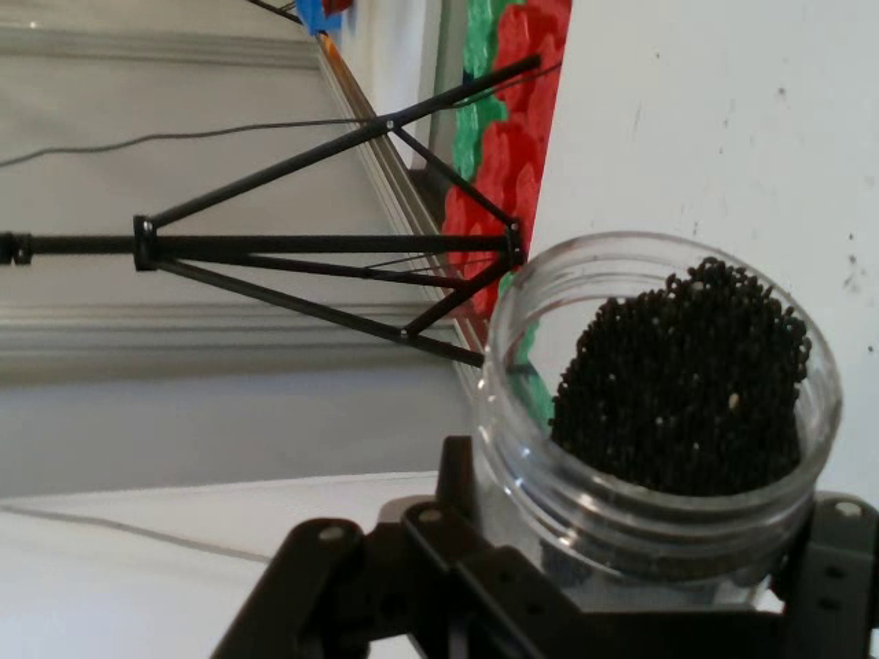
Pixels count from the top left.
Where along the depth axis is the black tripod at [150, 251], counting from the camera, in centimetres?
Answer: 86.9
